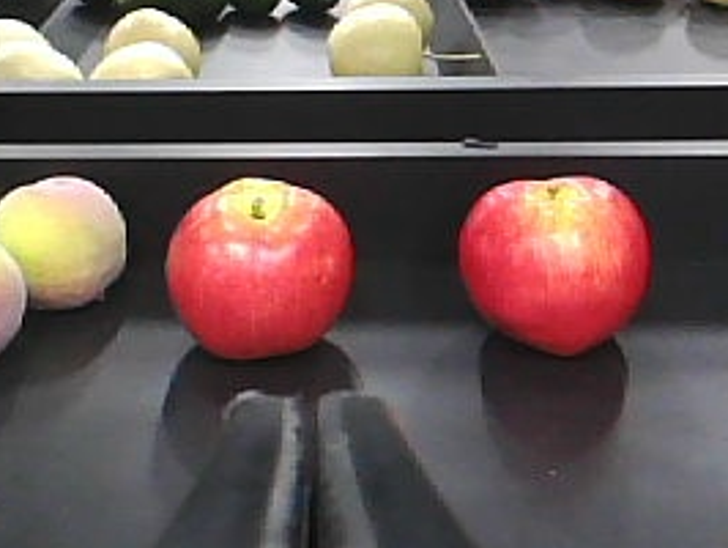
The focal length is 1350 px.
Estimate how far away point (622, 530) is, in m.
0.570
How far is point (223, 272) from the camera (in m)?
0.674
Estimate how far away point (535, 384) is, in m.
0.681
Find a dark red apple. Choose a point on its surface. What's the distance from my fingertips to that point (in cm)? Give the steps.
Where the fingertips would meet: at (301, 496), depth ≈ 12.0 cm
Dark red apple: at (551, 247), depth ≈ 67.5 cm
Forward = object depth - fingertip depth = 67.5 - 12.0 = 55.5 cm
Right of the fingertips ≈ 12.5 cm
Down from the fingertips ≈ 1.5 cm
Total distance = sqrt(forward^2 + right^2 + down^2) = sqrt(55.5^2 + 12.5^2 + 1.5^2) = 56.9 cm
